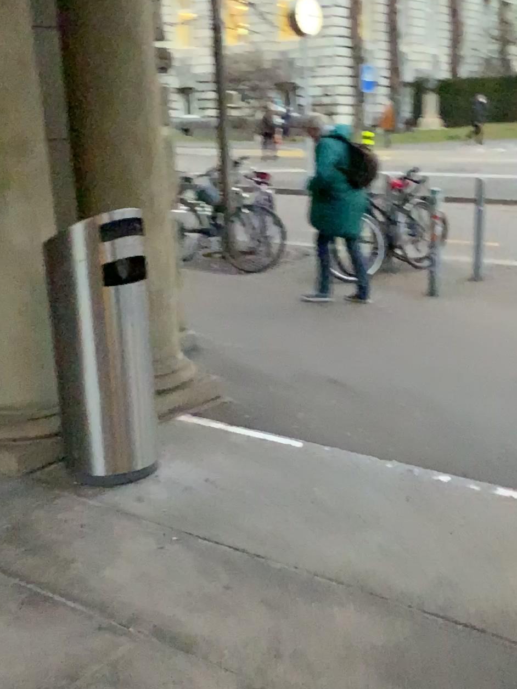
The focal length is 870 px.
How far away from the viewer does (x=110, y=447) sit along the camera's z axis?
134 inches

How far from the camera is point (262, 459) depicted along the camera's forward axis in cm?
357

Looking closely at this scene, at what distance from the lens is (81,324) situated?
328 cm

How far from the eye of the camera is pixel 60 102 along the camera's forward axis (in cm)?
412

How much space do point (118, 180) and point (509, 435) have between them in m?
2.18

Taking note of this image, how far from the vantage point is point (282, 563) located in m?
2.73

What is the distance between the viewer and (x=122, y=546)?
2893mm

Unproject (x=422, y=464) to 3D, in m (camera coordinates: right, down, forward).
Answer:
(0.74, 0.54, 3.88)

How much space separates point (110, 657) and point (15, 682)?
0.24m

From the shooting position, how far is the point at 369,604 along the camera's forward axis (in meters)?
2.47

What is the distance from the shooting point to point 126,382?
11.1 ft

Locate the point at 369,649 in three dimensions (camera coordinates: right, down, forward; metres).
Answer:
(0.29, 0.80, 2.26)

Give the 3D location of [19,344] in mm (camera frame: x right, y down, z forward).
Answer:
(-950, 4, 3540)

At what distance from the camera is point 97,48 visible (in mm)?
3801
